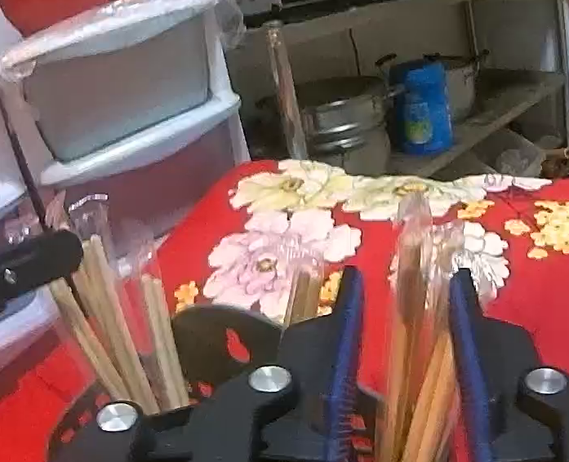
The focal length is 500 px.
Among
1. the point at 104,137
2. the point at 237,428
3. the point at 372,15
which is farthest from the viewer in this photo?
the point at 372,15

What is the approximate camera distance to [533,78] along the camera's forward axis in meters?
1.438

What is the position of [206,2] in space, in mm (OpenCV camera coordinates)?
(-125, -318, 664)

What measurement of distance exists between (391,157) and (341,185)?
1.510 ft

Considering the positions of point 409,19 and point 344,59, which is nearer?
point 344,59

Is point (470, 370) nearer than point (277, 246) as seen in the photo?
Yes

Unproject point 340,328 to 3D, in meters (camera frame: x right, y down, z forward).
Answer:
(0.011, 0.020, 0.102)

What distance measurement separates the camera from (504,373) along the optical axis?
8.1cm

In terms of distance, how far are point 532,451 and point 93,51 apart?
2.143ft

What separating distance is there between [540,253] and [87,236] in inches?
13.93

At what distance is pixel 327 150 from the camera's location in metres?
0.885

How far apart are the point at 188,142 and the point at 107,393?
0.514 meters

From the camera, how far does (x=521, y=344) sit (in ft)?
0.289

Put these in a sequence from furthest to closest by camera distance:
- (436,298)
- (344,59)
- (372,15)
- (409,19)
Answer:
(409,19) > (344,59) > (372,15) > (436,298)

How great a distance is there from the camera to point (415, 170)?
101.6 cm

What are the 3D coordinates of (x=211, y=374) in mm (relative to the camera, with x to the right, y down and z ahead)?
(-35, 65, 220)

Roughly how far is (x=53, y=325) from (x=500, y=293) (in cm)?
59.0

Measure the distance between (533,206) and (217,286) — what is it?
32.7 centimetres

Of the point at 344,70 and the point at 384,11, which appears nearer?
the point at 384,11

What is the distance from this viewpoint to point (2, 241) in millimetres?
631

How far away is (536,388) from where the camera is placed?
0.073 m

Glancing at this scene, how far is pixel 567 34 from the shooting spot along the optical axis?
138.0 cm

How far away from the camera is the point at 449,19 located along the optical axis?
5.221 ft
